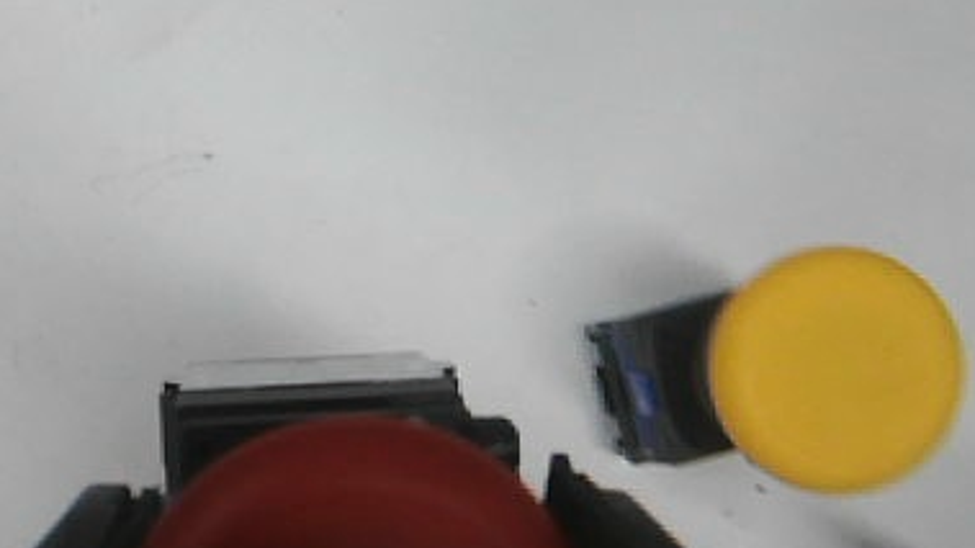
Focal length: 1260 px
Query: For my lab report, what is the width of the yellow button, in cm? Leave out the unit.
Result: 3.8
